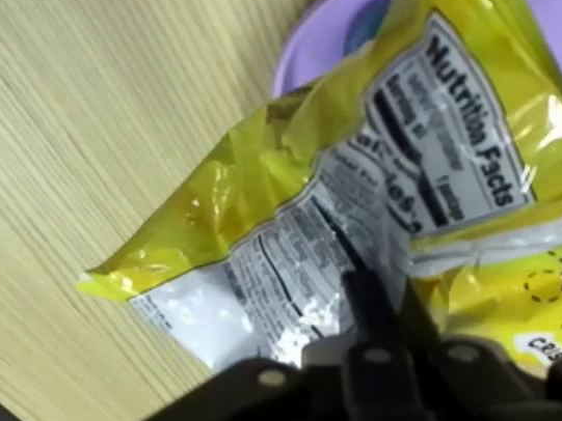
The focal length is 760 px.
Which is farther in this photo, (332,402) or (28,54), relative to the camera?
(28,54)

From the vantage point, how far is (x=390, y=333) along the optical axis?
0.139 metres

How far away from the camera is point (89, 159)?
16.24 inches

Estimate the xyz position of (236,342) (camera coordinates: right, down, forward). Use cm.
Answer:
(-1.1, 3.2, 18.3)

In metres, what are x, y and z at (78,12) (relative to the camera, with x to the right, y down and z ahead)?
(-0.096, -0.093, 0.360)

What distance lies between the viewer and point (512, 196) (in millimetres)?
151

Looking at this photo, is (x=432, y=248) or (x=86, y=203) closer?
(x=432, y=248)

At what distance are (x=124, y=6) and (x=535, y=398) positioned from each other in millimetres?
297

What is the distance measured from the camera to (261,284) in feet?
0.570

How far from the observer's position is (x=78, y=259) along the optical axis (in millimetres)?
457

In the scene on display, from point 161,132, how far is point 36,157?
2.70 inches

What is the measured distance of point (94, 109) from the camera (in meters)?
0.393

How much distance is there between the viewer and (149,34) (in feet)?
1.223

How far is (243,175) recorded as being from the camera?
0.178 m

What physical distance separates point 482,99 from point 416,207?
0.025 meters

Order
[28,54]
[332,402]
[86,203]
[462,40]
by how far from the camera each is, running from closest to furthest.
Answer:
[332,402] → [462,40] → [28,54] → [86,203]

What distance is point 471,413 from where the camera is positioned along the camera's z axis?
0.369 ft

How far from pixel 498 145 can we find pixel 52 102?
28.9 cm

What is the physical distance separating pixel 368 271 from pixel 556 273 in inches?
1.48

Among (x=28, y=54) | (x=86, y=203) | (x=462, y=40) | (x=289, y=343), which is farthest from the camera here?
(x=86, y=203)

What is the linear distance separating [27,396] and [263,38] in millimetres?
315

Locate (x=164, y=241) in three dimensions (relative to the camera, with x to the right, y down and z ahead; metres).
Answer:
(-0.028, 0.007, 0.182)
